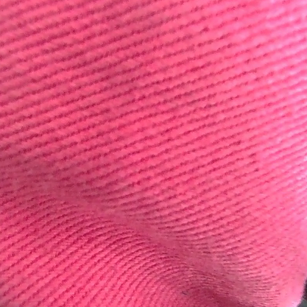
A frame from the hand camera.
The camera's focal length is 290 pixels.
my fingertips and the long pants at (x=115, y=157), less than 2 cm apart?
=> no
